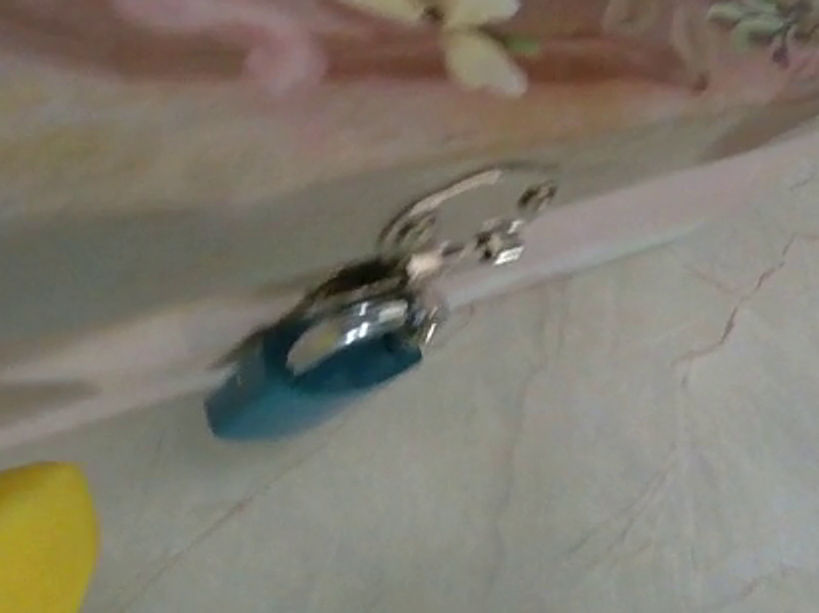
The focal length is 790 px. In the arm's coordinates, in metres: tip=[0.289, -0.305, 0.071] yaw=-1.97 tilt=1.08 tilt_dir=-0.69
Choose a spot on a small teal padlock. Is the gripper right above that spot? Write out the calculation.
Small teal padlock: at (356, 334)
Going straight down, the gripper lands at: (335, 560)
Error right in the picture ≈ -0.018 m, after correcting for the viewing angle (in raw pixels, the point is right of the landing spot)
Error up in the picture ≈ 0.017 m
Picture right, in the arm's axes = (cos(yaw), sin(yaw)) = (cos(-1.97), sin(-1.97)) = (-0.389, -0.921)
Picture up, in the arm's axes = (-sin(yaw), cos(yaw)) = (0.921, -0.389)
Move = error right × picture right + error up × picture up = -0.018 × (-0.389, -0.921) + 0.017 × (0.921, -0.389) = (0.023, 0.010) m
Target = tip + move = (0.289, -0.305) + (0.023, 0.010) = (0.312, -0.295) m
Length of the move = √(0.023² + 0.010²) = 0.025 m
Lined up (within 0.02 m)? 0.025 ≥ 0.02, so no
